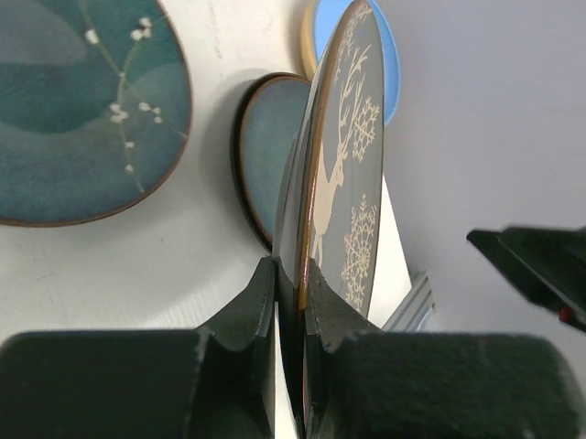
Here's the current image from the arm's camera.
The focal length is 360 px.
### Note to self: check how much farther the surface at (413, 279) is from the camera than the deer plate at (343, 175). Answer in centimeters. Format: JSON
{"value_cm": 50.8}

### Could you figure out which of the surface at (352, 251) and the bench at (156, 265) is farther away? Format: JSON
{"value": "bench at (156, 265)"}

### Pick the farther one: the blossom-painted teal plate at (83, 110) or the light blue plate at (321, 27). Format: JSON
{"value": "light blue plate"}

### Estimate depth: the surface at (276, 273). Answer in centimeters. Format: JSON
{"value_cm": 12.4}

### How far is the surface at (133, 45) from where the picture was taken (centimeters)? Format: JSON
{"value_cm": 27.0}

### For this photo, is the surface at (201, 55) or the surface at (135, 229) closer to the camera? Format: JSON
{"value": "surface at (135, 229)"}

